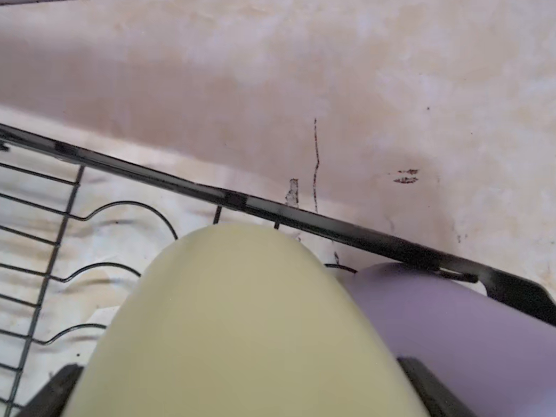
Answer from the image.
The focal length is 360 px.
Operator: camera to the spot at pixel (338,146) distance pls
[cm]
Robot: The camera is separated from the spot at pixel (338,146) by 24.5 centimetres.
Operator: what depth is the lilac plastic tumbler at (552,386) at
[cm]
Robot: From the lens, the lilac plastic tumbler at (552,386) is about 9.1 centimetres away.
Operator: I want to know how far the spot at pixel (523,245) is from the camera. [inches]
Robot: From the viewpoint of this photo, the spot at pixel (523,245) is 10.0 inches away.
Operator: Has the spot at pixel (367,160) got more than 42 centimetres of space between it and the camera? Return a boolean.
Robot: false
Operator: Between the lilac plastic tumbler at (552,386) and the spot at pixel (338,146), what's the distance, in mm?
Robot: From the lilac plastic tumbler at (552,386) to the spot at pixel (338,146) it is 173 millimetres.
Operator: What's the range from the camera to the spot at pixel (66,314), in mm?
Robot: The range from the camera to the spot at pixel (66,314) is 213 millimetres.
